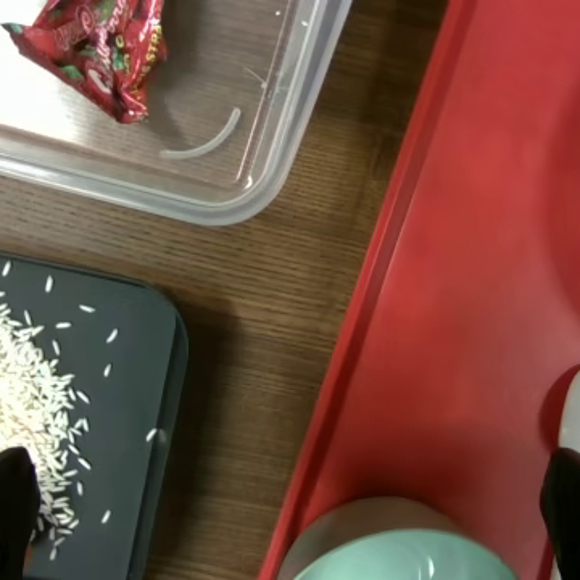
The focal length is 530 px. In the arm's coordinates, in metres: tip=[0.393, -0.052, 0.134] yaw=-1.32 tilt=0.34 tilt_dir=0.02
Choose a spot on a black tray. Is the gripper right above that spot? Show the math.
Black tray: at (134, 408)
Where the gripper would land: (266, 325)
Offset right in the image ≈ -0.060 m
Offset up in the image ≈ -0.036 m
Image right, in the arm's axes = (cos(yaw), sin(yaw)) = (cos(-1.32), sin(-1.32)) = (0.248, -0.969)
Image up, in the arm's axes = (-sin(yaw), cos(yaw)) = (0.969, 0.248)
Move = offset right × image right + offset up × image up = -0.060 × (0.248, -0.969) + (-0.036) × (0.969, 0.248) = (-0.050, 0.049) m
Goal = tip + move = (0.393, -0.052) + (-0.050, 0.049) = (0.343, -0.003) m
Distance to move = √((-0.050)² + 0.049²) = 0.070 m
Lined up (within 0.02 m)? 0.070 ≥ 0.02, so no
